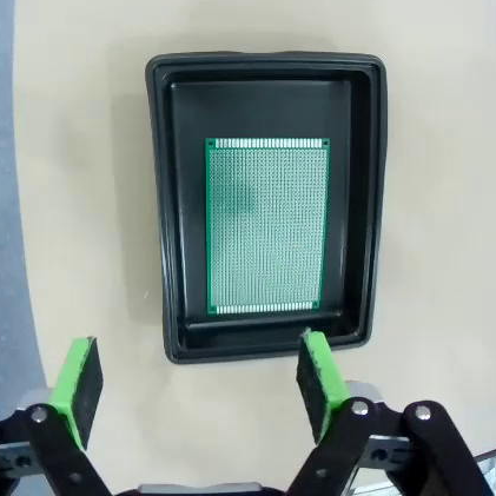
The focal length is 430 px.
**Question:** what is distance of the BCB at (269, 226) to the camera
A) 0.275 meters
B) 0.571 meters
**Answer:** A) 0.275 meters

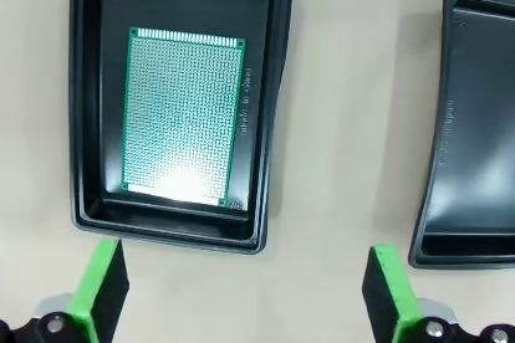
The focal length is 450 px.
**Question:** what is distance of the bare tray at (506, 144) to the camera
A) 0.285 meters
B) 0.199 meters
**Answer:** A) 0.285 meters

